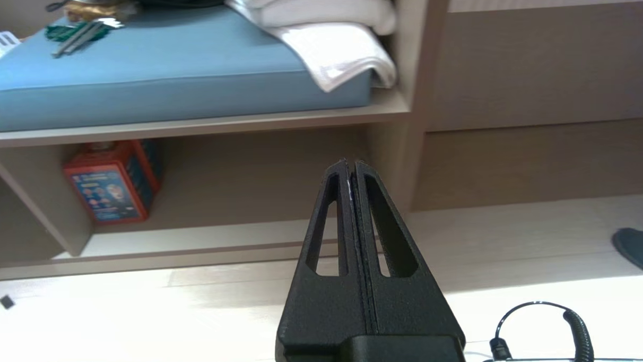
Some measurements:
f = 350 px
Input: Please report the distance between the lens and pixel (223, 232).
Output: Approx. 35.1 inches
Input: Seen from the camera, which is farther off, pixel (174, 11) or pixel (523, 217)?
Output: Pixel (523, 217)
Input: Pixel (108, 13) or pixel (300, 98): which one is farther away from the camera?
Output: Pixel (108, 13)
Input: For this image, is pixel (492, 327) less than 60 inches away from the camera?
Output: Yes
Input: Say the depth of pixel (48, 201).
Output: Approx. 29.8 inches
